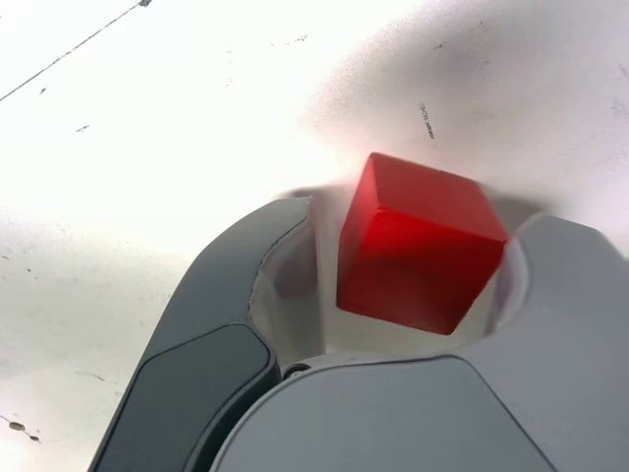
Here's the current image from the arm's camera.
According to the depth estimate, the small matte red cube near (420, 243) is 10.2 centimeters from the camera.
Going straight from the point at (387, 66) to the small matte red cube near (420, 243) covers 5.7 centimeters.
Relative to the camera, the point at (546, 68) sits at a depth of 11.4 centimeters.
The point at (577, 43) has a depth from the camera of 11.0 centimeters.
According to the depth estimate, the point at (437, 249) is 10.2 centimeters from the camera.
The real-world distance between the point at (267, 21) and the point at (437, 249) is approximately 8.4 centimeters.
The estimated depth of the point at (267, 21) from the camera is 11.4 centimeters.
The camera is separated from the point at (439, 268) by 10.5 centimeters.
